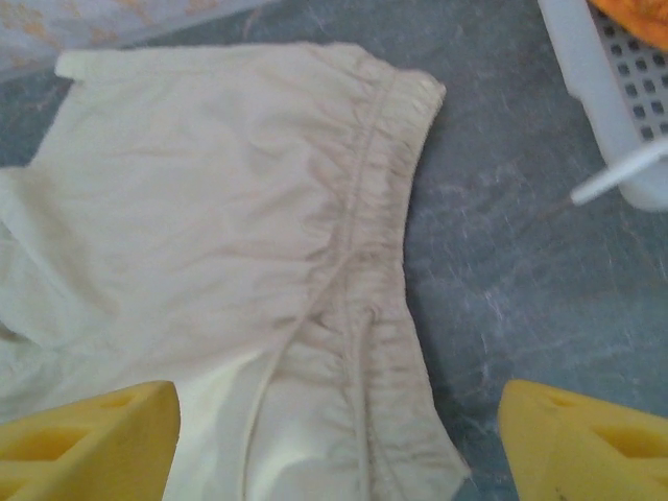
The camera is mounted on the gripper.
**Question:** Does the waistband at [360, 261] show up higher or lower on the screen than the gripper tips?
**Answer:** higher

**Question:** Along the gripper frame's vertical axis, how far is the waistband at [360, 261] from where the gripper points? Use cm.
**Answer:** 4.8 down

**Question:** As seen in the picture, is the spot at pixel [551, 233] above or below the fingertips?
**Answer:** above

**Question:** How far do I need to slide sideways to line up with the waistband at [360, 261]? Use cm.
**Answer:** 1.4 to the right

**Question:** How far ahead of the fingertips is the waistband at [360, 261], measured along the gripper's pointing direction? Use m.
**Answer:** 0.158

